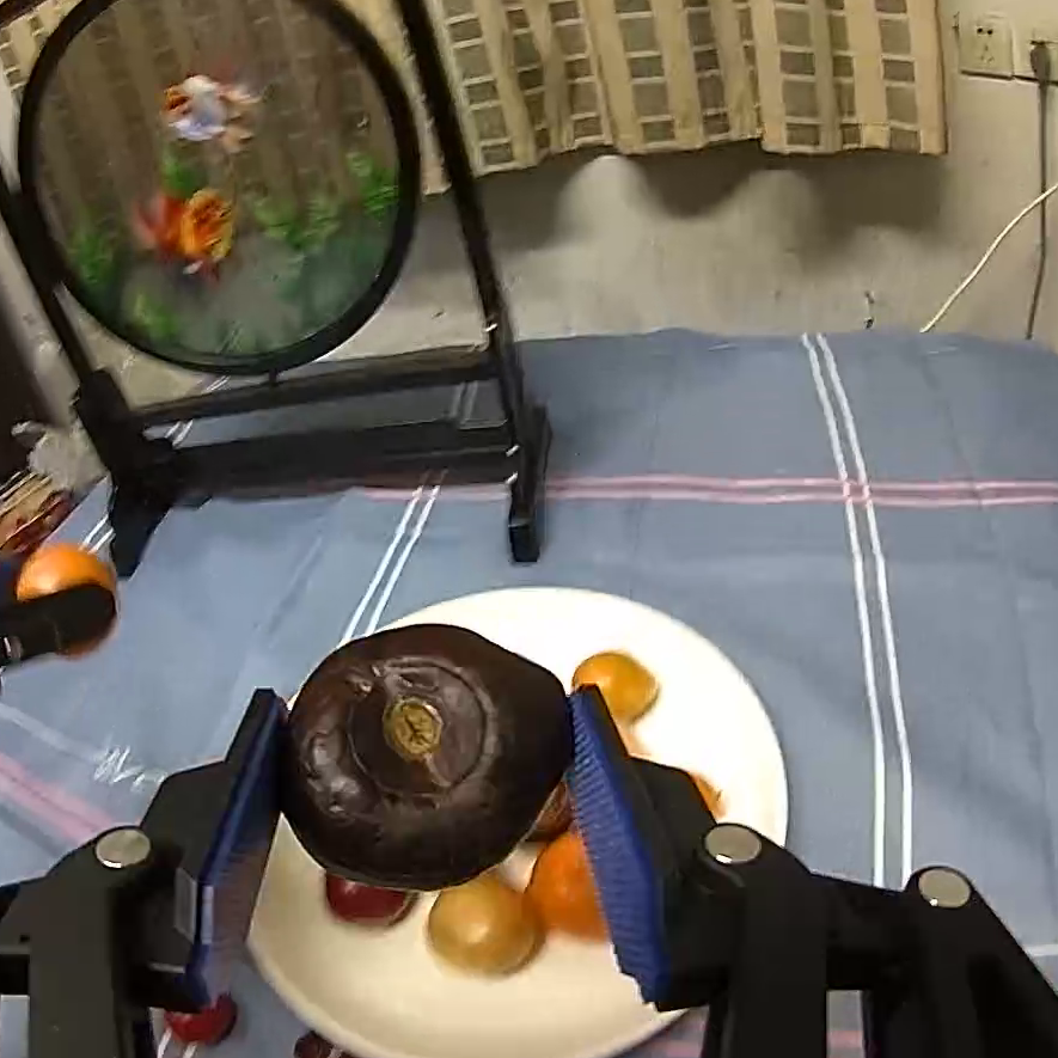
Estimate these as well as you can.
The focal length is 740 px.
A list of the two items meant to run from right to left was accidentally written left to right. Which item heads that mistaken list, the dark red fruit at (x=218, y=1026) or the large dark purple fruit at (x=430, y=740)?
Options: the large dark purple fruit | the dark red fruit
the dark red fruit
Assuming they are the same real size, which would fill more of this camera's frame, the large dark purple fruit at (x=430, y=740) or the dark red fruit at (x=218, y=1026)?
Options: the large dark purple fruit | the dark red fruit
the large dark purple fruit
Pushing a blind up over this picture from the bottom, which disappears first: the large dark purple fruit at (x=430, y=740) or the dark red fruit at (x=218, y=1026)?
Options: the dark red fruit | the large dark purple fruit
the dark red fruit
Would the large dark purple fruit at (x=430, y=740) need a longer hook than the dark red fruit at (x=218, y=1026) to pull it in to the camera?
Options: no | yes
no
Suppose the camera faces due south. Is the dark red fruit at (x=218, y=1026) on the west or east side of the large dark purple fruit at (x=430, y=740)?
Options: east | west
east
